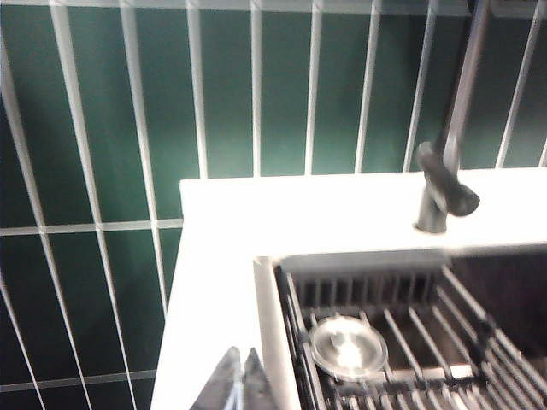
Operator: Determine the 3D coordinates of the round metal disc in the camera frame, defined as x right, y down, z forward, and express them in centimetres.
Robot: (7.2, 15.3, 41.3)
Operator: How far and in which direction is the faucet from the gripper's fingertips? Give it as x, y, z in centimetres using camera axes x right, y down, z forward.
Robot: (20.5, -4.9, 36.8)
